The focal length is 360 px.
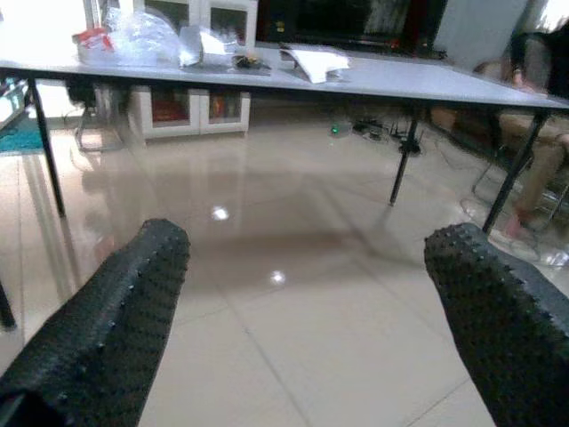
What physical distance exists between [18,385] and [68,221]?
1.48 metres

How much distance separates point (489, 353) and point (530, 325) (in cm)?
1.3

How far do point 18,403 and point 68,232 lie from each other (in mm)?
1428

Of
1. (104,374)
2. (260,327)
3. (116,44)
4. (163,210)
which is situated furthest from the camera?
(163,210)

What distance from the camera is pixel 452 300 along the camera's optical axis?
0.294 ft

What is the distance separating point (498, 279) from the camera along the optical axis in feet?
0.24

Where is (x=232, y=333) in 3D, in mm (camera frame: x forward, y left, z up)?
(1022, 143, -345)

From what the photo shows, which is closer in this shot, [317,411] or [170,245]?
[170,245]

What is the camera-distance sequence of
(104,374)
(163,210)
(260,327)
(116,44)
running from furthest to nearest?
(163,210)
(260,327)
(116,44)
(104,374)

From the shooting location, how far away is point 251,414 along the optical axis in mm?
845

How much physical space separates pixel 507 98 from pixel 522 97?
0.306ft

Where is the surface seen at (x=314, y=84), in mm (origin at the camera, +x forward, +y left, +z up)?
(849, -74, 300)

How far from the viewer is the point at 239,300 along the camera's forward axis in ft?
3.70

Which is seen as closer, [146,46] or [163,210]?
[146,46]

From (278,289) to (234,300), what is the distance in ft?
0.50

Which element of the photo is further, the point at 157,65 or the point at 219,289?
the point at 219,289

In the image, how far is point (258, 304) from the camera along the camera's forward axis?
1120mm

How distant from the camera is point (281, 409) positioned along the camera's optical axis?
0.86 meters

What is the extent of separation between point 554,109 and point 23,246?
5.578 ft

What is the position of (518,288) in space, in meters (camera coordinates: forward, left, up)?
(0.070, -0.046, -0.015)

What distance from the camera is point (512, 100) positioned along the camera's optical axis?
1028 mm

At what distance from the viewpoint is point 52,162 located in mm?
1273

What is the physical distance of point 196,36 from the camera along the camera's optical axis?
0.78 m
